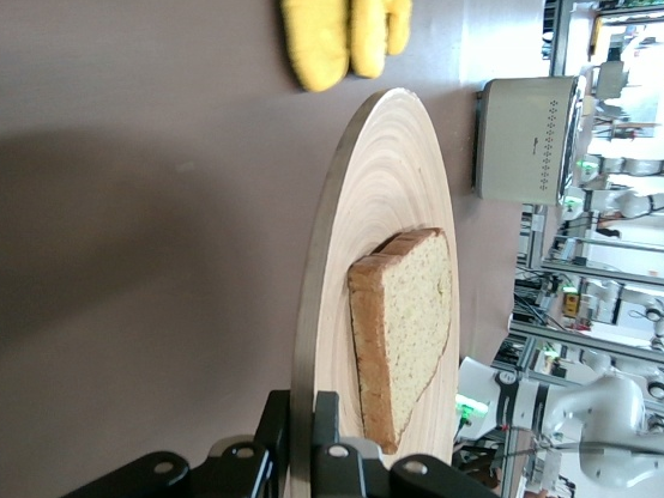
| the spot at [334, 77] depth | 45.4 centimetres |
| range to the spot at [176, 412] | 36.0 centimetres |
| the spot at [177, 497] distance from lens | 10.6 centimetres |
